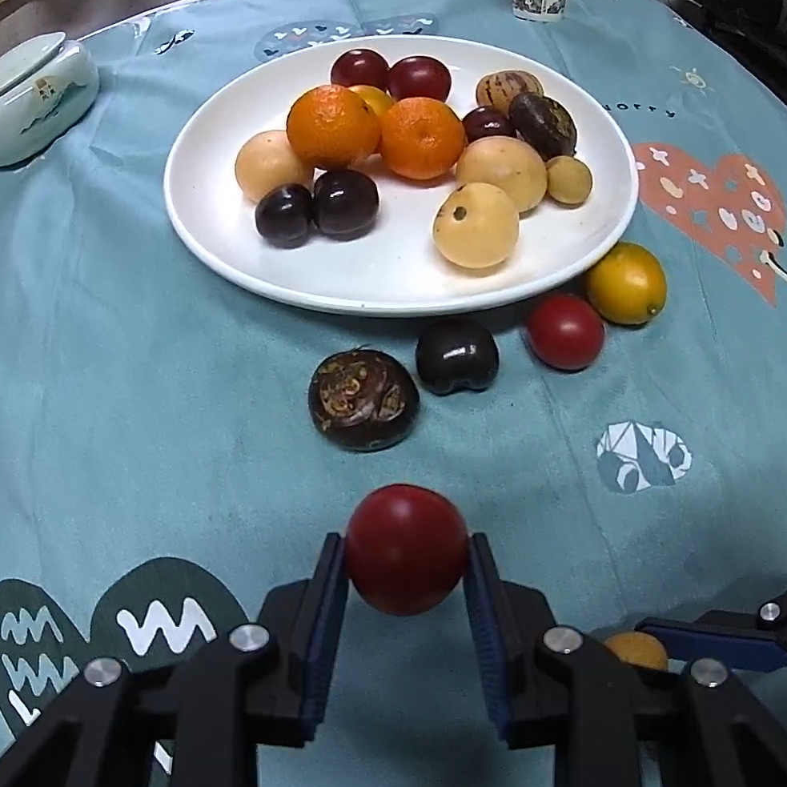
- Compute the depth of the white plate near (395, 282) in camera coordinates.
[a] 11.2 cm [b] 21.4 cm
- b
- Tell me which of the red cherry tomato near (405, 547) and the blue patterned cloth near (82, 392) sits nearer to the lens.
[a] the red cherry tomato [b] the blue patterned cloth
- a
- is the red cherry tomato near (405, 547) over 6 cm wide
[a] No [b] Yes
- a
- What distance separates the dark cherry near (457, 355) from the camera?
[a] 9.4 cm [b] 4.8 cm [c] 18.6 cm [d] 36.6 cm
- c
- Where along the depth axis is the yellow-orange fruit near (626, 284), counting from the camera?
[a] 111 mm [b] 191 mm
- b
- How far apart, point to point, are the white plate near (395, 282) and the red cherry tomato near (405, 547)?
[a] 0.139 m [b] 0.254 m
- a
